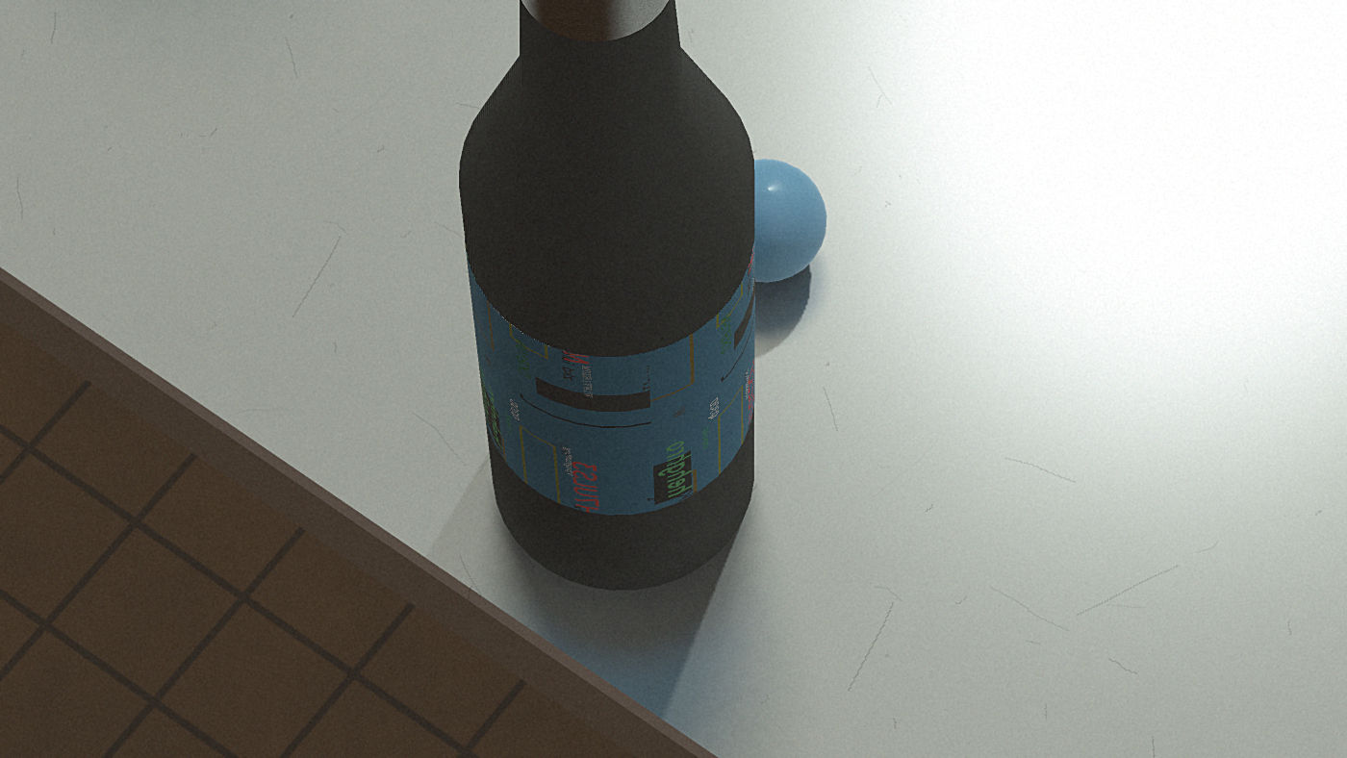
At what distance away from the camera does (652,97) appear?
0.891m

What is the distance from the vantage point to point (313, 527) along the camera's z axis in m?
1.083

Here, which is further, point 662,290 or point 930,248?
point 930,248

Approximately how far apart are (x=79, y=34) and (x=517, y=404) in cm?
19.5

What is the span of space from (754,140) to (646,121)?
0.208 meters

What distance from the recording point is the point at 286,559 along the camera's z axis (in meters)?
1.951

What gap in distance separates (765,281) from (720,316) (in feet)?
0.397

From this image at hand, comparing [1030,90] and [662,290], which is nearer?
[662,290]

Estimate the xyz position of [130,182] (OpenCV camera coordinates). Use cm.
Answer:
(-12.8, -4.7, 110.0)

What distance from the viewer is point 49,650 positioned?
6.344 feet

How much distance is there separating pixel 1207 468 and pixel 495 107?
0.734 feet

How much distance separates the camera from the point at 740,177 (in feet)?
3.056

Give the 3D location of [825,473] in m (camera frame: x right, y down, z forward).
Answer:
(0.035, 0.022, 1.062)

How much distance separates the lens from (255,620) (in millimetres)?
1938

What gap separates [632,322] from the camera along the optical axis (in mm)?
935

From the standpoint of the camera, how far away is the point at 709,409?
0.986m

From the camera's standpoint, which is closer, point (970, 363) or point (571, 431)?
point (571, 431)

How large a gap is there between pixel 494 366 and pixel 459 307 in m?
0.104

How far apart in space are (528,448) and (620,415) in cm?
3.6

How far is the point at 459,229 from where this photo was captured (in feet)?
3.585

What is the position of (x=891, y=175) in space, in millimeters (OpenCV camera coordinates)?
(51, -48, 1098)
